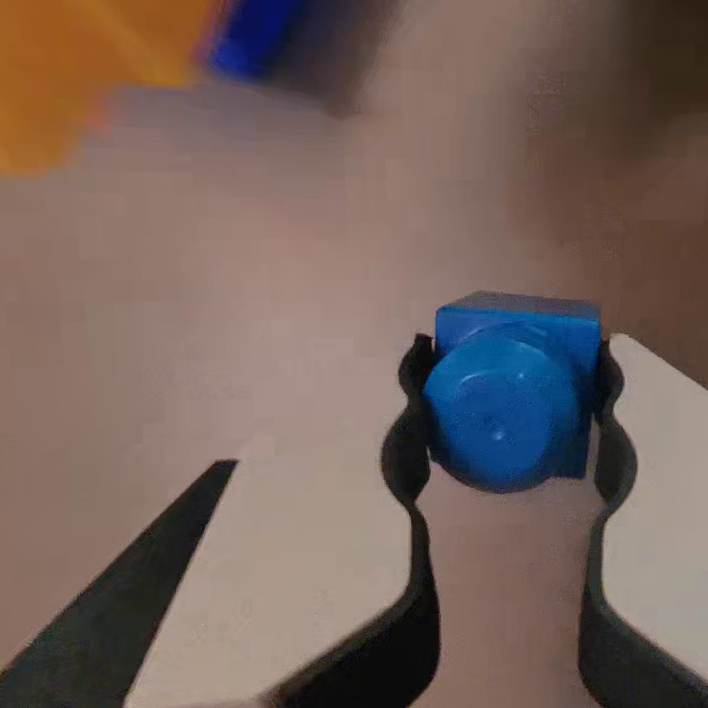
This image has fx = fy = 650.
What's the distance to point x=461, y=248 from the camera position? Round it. 0.22 m.
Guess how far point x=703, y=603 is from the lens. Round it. 0.06 m.
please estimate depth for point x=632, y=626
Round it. 0.06 m.
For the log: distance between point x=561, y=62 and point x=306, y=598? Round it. 0.21 m.
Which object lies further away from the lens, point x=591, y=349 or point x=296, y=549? Point x=591, y=349.
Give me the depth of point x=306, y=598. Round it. 0.07 m.
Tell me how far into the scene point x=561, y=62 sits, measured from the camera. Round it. 0.22 m.
